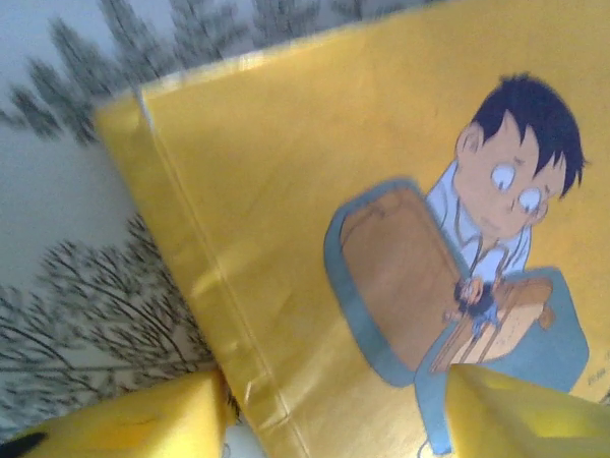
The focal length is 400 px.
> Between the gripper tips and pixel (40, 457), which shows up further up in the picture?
the gripper tips
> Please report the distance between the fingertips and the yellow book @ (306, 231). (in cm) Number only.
3.7
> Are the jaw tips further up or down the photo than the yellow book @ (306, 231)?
down
